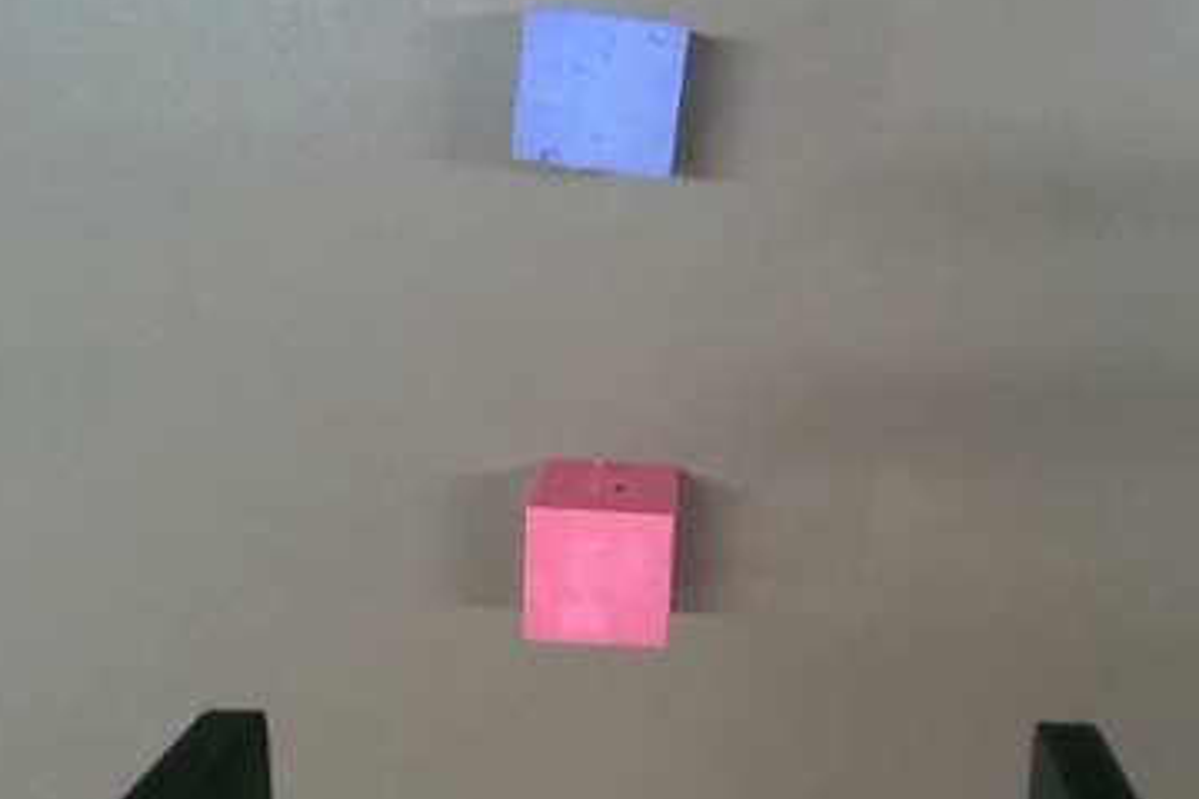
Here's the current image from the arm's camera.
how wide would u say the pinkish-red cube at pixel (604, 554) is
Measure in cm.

6.1

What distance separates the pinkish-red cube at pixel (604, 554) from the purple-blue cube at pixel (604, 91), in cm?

18.7

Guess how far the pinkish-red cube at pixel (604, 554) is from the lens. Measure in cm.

52.9

